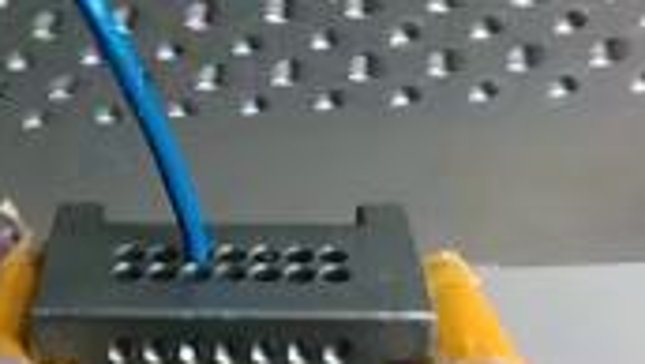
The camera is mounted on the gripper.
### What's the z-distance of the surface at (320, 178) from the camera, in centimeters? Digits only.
31.9

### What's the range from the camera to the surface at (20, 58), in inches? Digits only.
11.6

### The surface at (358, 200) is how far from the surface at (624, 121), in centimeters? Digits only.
7.5

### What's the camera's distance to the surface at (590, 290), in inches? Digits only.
15.2

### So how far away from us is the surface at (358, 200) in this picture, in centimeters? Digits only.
32.5

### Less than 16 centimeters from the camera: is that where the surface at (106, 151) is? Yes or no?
No

